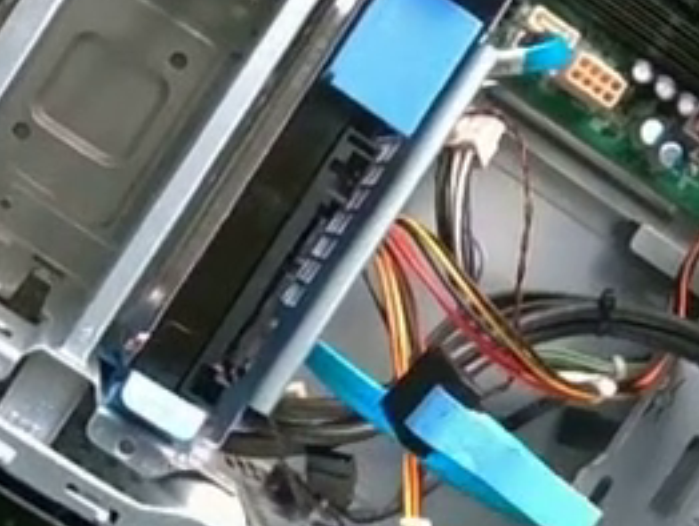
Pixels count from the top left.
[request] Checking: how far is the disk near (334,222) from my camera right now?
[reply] 21.2 cm
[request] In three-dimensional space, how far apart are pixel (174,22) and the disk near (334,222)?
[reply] 16.2 cm
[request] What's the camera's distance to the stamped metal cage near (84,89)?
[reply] 34.2 cm
